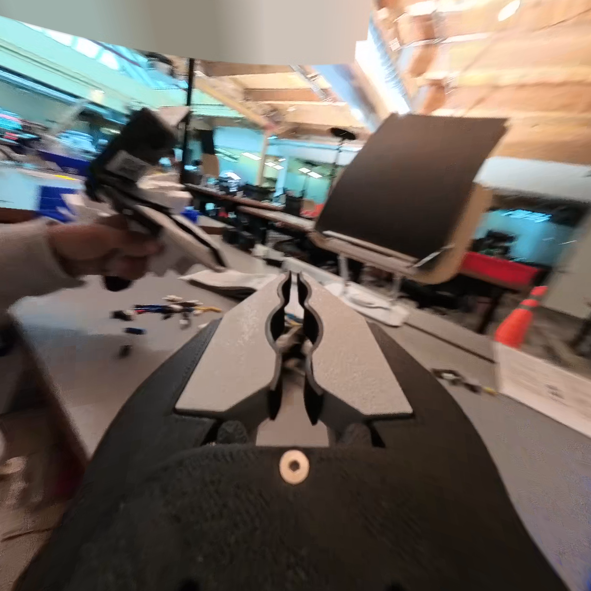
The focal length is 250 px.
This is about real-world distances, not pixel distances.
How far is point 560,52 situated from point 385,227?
4.572m

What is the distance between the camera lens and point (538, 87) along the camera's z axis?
151.38 inches

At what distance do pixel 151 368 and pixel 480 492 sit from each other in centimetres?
30.0

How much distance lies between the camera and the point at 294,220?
2.506 metres

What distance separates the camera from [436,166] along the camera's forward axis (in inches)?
21.63

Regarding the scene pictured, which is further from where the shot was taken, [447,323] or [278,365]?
[447,323]

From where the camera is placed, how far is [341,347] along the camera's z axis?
8.3cm

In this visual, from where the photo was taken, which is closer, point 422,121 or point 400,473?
point 400,473

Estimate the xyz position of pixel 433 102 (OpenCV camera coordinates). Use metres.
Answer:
(2.567, -3.589, 4.600)

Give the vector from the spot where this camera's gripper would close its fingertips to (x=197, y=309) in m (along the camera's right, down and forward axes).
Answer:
(-0.163, 0.038, 0.260)

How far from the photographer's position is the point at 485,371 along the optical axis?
466 millimetres

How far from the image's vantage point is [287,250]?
327.2cm

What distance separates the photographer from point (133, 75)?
4884 mm

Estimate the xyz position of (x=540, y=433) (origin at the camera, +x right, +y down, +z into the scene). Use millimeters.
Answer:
(329, 185, 333)

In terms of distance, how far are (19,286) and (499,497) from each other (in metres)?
0.394

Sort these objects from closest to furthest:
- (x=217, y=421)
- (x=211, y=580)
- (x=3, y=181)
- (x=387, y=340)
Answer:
1. (x=211, y=580)
2. (x=217, y=421)
3. (x=387, y=340)
4. (x=3, y=181)

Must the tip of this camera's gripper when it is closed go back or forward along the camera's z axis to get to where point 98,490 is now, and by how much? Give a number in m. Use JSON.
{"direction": "back", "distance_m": 0.103}

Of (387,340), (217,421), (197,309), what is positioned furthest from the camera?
(197,309)

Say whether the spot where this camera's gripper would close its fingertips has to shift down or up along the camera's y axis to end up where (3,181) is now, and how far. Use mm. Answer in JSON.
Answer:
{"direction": "up", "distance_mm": 372}

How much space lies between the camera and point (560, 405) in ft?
1.344

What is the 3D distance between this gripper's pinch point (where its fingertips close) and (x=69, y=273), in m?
0.289

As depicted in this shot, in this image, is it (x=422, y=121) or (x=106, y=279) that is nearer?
(x=106, y=279)

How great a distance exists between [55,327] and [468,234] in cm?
66.7

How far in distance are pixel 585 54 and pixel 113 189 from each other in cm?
500.4

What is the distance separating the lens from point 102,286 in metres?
0.412

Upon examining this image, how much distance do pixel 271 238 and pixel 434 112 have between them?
13.049 feet

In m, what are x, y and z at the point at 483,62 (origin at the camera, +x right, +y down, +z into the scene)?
(2.478, -3.070, 3.265)
